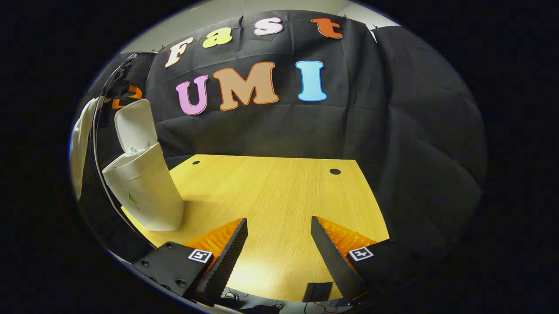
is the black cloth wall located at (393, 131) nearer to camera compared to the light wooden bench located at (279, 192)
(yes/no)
no
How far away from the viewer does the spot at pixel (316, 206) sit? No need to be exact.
~487 mm
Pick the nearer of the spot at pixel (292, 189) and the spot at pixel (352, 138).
the spot at pixel (292, 189)
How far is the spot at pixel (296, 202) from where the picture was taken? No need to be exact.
~511 mm
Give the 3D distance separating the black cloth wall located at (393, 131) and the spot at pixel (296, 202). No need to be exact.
~824 mm
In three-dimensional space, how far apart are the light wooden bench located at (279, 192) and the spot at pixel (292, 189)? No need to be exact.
~56 mm
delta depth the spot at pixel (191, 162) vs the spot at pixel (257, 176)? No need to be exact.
~188 mm
